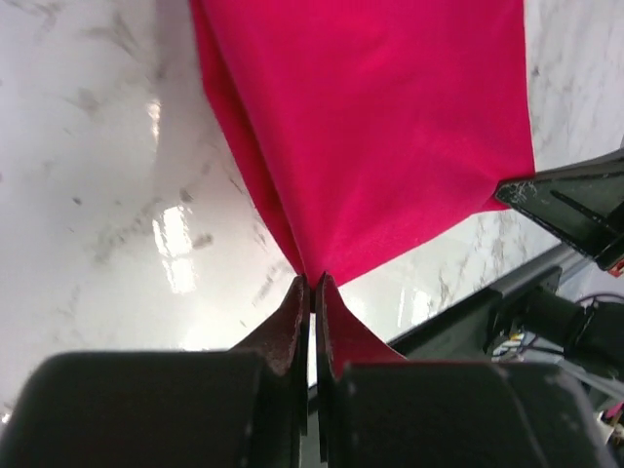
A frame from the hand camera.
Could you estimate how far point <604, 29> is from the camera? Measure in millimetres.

416 millimetres.

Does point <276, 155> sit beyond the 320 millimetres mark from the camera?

No.

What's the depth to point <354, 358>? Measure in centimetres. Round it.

7 centimetres.

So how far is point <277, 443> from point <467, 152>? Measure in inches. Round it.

10 inches.

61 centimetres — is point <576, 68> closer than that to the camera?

Yes.

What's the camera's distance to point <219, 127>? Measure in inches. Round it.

7 inches.

